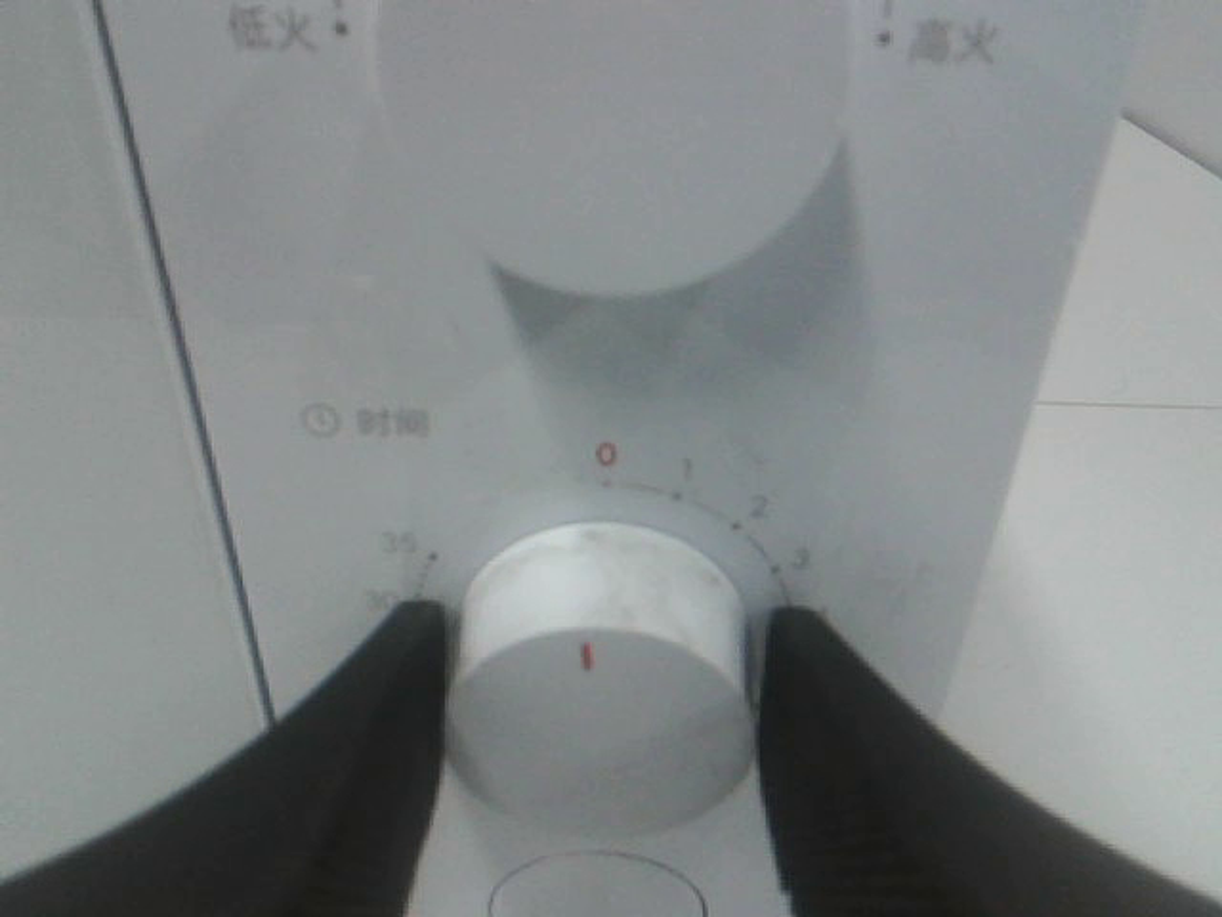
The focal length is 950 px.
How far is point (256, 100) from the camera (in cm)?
8.7
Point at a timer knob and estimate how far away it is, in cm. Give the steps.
Position in the image: (602, 688)
Edges: (601, 522), (601, 831)
Size in the image = 831 - 522 = 309 px
True size: about 3.7 cm
Distance from the camera = focal length * true size / size in the image = 950 * 3.7 / 309 = 11.4 cm
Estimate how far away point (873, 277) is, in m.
0.095
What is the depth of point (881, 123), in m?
0.087
